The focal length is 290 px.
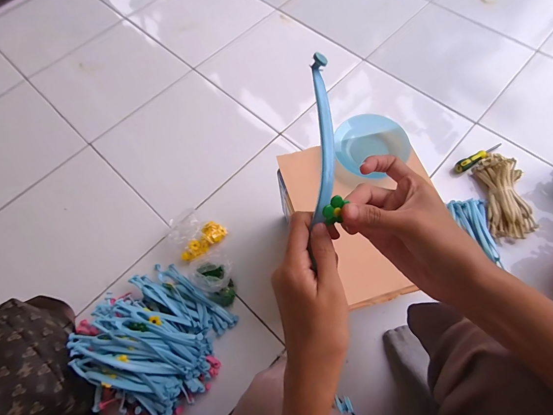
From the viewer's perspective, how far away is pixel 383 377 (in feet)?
1.93

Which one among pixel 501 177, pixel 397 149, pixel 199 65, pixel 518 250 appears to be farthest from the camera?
pixel 199 65

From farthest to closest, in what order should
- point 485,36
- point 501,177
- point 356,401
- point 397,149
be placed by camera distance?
point 485,36 → point 501,177 → point 356,401 → point 397,149

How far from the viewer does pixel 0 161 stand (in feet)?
3.06

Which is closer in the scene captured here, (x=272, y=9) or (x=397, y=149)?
(x=397, y=149)

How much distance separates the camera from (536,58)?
923 mm

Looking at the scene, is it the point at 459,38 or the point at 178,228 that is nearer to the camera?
the point at 178,228

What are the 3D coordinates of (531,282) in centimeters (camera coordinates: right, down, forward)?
(66.3, 19.4, 73.0)

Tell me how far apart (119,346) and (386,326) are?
0.52 meters

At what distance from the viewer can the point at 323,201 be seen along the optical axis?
223 mm

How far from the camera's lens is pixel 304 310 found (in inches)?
8.12

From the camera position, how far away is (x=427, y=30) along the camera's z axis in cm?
112.2

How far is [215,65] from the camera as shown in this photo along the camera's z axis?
1227 millimetres

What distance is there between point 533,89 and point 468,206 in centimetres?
69.2

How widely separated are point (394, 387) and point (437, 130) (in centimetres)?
73.3

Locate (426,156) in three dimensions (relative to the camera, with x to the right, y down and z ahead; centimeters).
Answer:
(50.2, -16.9, 95.9)

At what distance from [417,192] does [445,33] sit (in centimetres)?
119.6

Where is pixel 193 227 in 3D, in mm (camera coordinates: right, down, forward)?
(-186, 45, 671)

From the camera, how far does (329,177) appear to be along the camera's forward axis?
22.5 centimetres

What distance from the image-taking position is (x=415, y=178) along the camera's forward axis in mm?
231

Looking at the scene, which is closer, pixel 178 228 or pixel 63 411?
pixel 63 411

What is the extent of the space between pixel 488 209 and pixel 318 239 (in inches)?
25.97

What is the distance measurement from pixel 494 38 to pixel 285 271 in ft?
3.99
